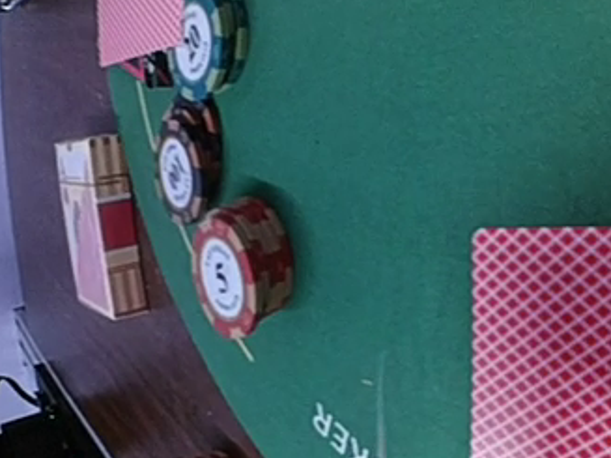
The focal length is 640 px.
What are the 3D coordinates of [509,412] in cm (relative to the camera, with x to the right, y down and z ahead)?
(4.5, 4.0, 13.1)

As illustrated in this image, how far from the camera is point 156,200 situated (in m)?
0.280

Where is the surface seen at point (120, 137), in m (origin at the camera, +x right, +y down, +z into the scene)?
(-0.091, -0.046, 0.303)

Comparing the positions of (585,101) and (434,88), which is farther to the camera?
(434,88)

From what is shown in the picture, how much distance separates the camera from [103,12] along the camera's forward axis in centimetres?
27.0

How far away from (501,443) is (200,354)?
162 millimetres

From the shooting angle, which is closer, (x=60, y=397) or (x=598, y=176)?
(x=598, y=176)

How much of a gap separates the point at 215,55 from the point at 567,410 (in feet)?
0.477

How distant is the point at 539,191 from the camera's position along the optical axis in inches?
4.79

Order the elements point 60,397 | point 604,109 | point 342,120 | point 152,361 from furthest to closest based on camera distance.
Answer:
point 60,397 → point 152,361 → point 342,120 → point 604,109

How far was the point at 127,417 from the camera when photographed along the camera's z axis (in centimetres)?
39.4

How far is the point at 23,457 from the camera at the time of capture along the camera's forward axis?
508 mm

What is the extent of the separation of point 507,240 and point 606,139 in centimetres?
3.2

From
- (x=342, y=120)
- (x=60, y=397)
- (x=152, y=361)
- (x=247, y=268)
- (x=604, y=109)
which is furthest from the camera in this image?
(x=60, y=397)

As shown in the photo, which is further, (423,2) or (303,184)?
(303,184)

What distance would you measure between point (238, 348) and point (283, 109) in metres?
0.098

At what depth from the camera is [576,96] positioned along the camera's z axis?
111mm

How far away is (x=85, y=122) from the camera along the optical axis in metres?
0.358

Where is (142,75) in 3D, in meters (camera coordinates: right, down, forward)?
(-0.065, -0.061, 0.243)

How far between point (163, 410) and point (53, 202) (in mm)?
201

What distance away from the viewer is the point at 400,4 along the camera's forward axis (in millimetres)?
143

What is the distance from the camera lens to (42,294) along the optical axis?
552 millimetres

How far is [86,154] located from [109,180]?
1.7 centimetres
